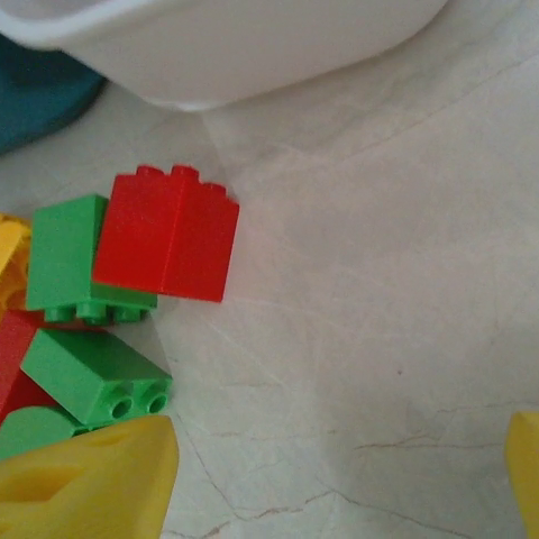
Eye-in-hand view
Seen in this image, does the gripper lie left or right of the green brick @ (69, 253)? Right
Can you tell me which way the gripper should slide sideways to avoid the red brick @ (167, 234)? Right
